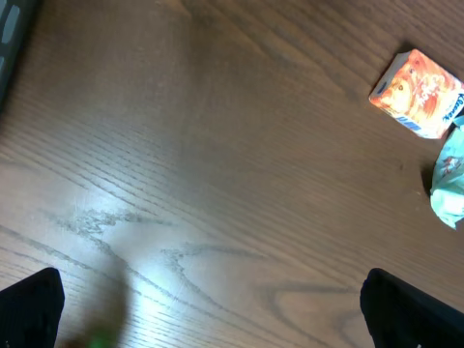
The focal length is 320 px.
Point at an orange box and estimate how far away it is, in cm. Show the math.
Location: (420, 95)
Opposite edges: (387, 71), (453, 117)
Span in pixels = sqrt((453 - 387)^2 + (117 - 71)^2) = 80 px
True span: about 7.5 cm
Depth = focal length * true span / span in pixels = 320 * 7.5 / 80 = 30.0 cm
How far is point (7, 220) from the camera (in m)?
0.29
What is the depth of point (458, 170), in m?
0.31
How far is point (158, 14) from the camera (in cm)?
26.6
